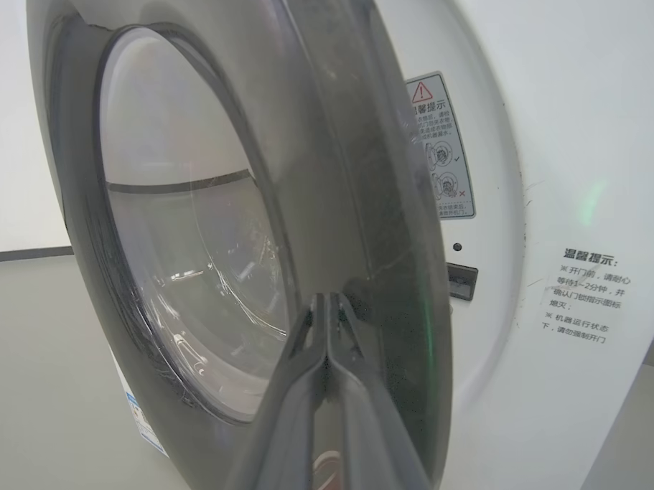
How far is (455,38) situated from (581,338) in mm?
134

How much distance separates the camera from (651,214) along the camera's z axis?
0.13 m

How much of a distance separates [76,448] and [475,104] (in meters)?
0.76

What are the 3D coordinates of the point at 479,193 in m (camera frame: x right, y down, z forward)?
(0.067, -0.023, 0.157)

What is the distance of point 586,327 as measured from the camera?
0.15 m

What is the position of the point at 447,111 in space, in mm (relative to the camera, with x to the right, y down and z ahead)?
(52, -58, 153)

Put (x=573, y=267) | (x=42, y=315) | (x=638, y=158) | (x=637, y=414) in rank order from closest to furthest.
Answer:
(x=638, y=158) < (x=573, y=267) < (x=637, y=414) < (x=42, y=315)

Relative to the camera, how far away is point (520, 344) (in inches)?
6.39

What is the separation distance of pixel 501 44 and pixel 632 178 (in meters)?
0.07

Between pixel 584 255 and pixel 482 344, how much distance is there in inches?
2.53

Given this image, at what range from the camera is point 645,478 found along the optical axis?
0.55m

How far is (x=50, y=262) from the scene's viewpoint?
1.25 metres

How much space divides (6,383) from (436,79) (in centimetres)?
97.6

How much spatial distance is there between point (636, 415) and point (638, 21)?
84.1cm

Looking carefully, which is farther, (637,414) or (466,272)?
(637,414)

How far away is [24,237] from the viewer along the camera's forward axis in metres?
1.21

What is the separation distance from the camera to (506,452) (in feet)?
0.60

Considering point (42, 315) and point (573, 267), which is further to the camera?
point (42, 315)

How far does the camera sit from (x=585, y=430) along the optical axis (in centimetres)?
15.9

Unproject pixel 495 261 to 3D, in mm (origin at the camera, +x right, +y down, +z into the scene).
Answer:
(76, 7, 161)

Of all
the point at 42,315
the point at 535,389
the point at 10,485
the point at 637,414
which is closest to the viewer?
the point at 535,389

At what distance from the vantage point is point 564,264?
144 mm

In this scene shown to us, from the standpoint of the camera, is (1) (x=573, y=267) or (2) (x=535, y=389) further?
(2) (x=535, y=389)
